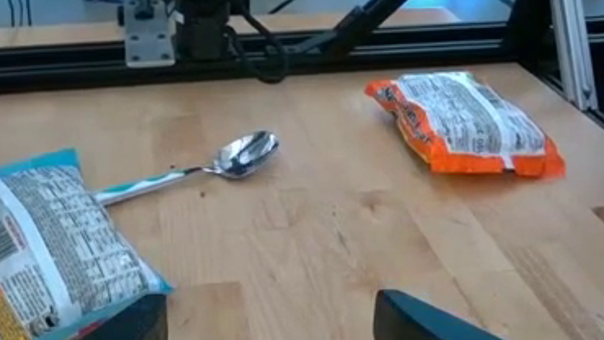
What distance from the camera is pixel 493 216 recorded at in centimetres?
42.2

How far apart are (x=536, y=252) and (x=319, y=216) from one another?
0.497 feet

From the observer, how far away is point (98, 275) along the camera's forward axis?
289 mm

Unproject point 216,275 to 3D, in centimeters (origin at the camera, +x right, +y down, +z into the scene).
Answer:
(-5.7, 6.9, 34.1)

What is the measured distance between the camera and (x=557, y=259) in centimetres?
39.1

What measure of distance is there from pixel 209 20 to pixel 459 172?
0.935ft

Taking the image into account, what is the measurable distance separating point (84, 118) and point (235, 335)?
284 mm

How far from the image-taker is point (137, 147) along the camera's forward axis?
449 mm

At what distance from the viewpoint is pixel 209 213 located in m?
0.39

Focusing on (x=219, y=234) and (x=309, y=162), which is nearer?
(x=219, y=234)

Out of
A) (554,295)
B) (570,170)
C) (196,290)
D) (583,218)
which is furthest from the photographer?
(570,170)

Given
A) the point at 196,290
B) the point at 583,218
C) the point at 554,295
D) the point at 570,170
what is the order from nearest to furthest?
the point at 196,290 < the point at 554,295 < the point at 583,218 < the point at 570,170

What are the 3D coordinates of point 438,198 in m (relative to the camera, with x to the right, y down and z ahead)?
(0.104, 0.023, 0.434)

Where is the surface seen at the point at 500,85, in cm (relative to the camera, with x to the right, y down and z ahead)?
(20.6, -8.7, 60.8)

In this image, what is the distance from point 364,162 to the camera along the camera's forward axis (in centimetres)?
46.5

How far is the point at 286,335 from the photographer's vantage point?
30.9 cm

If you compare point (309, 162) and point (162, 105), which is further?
point (162, 105)

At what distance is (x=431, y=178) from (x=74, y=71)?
14.08 inches

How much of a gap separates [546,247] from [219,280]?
233 mm

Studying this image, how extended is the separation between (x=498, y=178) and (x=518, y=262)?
0.10 m

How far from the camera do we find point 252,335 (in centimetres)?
30.6

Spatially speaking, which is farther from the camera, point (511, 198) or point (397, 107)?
point (397, 107)

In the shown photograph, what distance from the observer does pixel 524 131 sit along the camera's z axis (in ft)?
1.53
